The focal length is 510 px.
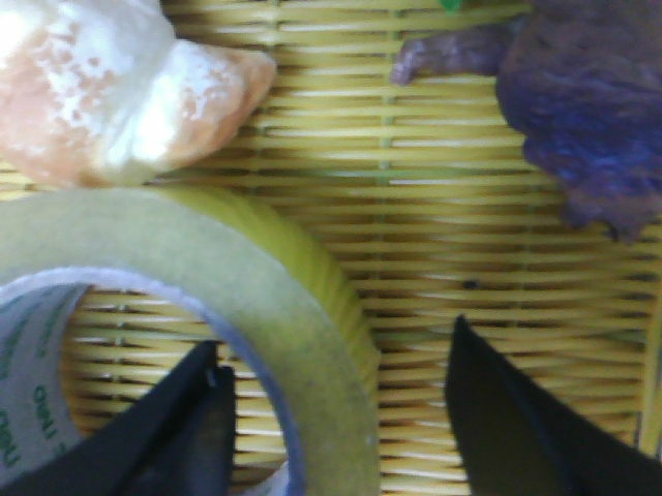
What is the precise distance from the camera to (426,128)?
0.139 meters

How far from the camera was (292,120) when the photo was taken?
0.141 metres

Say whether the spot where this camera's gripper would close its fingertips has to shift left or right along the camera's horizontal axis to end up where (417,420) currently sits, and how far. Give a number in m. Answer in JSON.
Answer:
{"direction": "right", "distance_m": 0.023}

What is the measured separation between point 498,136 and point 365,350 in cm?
6.7

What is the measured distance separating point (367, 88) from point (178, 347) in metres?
0.091

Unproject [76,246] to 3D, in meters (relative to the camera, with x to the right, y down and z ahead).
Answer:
(-0.047, 0.002, 0.096)

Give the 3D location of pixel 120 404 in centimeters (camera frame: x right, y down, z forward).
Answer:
(-6.1, 4.9, 15.1)

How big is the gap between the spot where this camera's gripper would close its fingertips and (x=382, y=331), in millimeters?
31

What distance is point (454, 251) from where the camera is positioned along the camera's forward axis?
0.463 feet

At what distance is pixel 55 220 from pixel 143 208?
17mm

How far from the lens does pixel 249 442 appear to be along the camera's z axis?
15.0 centimetres

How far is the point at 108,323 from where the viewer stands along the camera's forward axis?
14.8 cm

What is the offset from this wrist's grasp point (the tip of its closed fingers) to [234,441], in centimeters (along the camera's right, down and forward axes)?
(-2.5, 1.8, 0.7)

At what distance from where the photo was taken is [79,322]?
0.148 meters

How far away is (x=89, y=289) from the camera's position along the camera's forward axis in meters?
0.147

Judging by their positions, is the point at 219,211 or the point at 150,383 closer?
the point at 219,211

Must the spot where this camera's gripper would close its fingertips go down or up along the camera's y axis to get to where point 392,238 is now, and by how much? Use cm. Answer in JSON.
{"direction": "up", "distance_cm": 3.1}

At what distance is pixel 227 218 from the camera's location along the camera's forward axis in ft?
0.320

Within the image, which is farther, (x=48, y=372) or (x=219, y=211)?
(x=48, y=372)

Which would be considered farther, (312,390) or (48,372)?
(48,372)

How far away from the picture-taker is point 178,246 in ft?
0.310

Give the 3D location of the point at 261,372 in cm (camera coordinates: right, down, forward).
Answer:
(-1.2, 2.6, 9.6)

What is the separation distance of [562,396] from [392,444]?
1.93 inches

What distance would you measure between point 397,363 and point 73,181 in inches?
3.78

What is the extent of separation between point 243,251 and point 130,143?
1.67 inches
